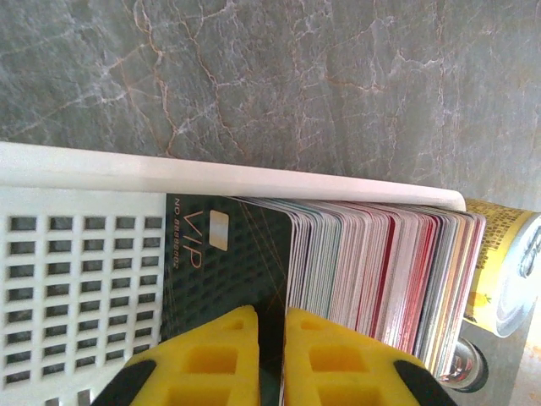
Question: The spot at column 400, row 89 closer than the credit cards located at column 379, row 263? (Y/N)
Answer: N.

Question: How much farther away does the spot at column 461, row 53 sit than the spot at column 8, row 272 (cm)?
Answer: About 11.0 cm further away.

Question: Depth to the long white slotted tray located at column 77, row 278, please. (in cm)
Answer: Maybe 10.9 cm.

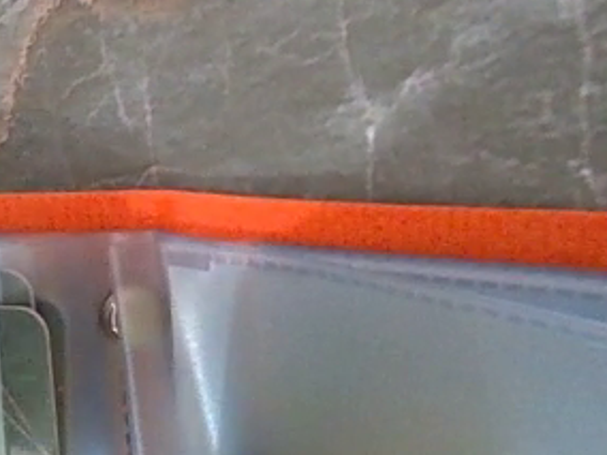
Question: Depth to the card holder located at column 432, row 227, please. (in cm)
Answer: Maybe 8.2 cm.

